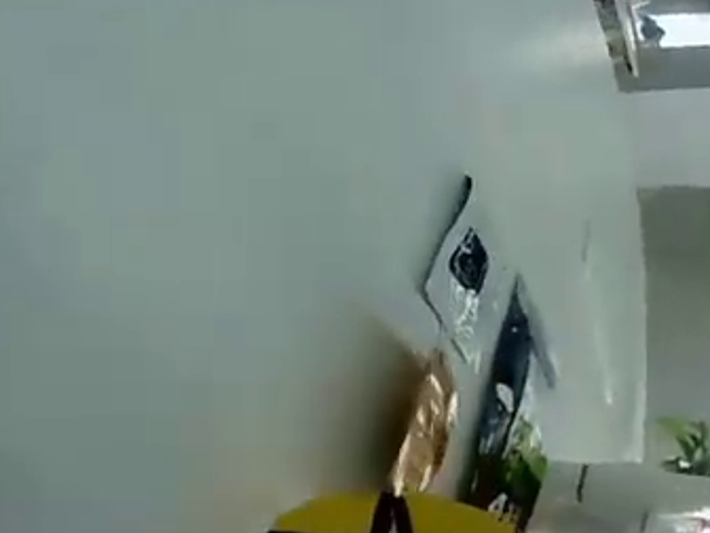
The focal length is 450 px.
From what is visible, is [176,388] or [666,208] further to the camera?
[666,208]

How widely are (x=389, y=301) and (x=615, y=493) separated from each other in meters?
0.209

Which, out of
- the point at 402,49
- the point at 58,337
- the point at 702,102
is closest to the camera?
the point at 58,337

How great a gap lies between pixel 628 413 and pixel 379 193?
965 mm

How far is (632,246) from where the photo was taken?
0.768 meters

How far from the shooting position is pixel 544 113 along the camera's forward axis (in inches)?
11.32

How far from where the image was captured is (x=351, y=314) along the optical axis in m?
0.130

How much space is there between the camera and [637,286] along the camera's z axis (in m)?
0.826

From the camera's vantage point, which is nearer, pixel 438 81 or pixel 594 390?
pixel 438 81

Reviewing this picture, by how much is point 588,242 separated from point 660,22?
6.041 meters

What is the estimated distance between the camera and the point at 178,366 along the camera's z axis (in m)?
0.087

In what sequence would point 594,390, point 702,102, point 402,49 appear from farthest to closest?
point 702,102 → point 594,390 → point 402,49

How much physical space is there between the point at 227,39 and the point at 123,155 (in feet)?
0.132

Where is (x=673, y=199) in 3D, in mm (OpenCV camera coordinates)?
(2383, -545, 2738)

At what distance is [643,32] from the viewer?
3.834m

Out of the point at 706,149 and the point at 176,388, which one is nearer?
the point at 176,388

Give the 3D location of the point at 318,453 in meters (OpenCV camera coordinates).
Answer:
(-0.011, 0.051, 0.116)

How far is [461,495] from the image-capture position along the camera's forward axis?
170mm

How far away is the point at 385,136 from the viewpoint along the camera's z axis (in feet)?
0.471

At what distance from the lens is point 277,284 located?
10.9 cm

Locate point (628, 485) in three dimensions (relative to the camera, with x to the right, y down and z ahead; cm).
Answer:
(16.7, 13.5, 21.4)

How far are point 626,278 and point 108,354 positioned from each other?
76.8 cm

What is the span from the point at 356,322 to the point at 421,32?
0.119m
